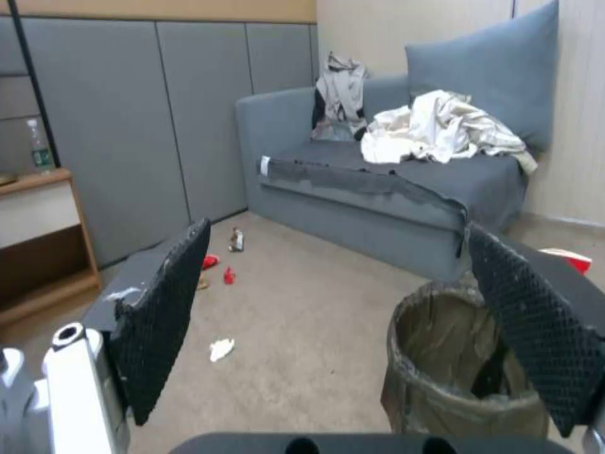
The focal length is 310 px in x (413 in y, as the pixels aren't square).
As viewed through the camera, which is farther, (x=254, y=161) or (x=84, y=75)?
(x=254, y=161)

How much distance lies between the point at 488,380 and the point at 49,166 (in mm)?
1766

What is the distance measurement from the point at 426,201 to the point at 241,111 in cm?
121.8

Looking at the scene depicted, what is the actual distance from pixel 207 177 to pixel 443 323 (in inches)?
64.10

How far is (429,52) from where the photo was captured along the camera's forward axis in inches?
59.70

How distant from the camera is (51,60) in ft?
4.510

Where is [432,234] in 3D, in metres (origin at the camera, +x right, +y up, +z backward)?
(0.465, -0.001, -1.113)

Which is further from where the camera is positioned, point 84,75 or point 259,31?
point 259,31

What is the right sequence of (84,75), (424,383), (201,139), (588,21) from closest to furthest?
1. (424,383)
2. (588,21)
3. (84,75)
4. (201,139)

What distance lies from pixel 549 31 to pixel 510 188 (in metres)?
0.507

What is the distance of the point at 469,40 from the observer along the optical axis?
1.398 meters

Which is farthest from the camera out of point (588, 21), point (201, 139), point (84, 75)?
point (201, 139)

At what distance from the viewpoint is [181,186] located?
1846 mm

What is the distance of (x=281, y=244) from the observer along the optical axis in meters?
1.600

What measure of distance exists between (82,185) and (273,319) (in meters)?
1.163

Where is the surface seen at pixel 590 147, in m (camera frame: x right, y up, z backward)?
(1.220, 0.279, -1.308)

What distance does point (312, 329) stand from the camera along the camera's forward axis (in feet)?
3.373

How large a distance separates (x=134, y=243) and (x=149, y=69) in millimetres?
719

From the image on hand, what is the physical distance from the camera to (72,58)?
1418 mm

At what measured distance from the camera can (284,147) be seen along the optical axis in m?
2.000

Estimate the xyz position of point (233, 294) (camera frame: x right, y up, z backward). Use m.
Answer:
(-0.284, -0.186, -1.263)

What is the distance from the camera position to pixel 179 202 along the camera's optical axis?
73.00 inches

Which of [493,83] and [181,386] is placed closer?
[181,386]
